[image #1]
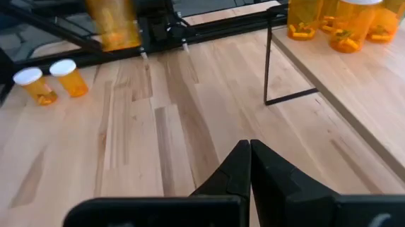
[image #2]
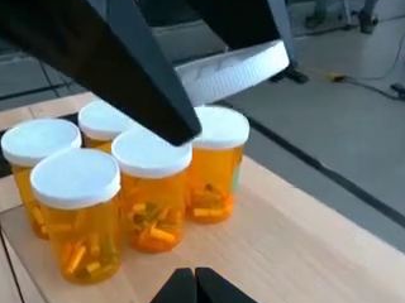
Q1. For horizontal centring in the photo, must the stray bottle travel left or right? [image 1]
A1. right

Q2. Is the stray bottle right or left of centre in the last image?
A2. left

